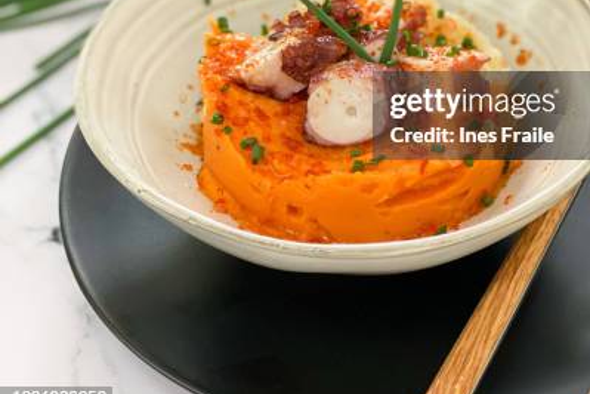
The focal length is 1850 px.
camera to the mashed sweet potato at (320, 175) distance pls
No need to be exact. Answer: around 59 centimeters
